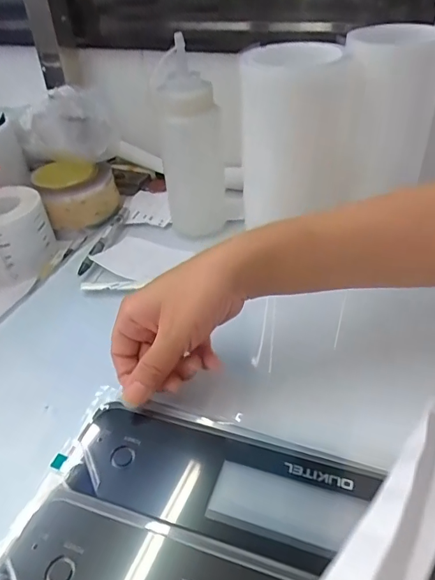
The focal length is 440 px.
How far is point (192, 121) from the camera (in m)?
0.477
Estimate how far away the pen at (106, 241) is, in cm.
52.7
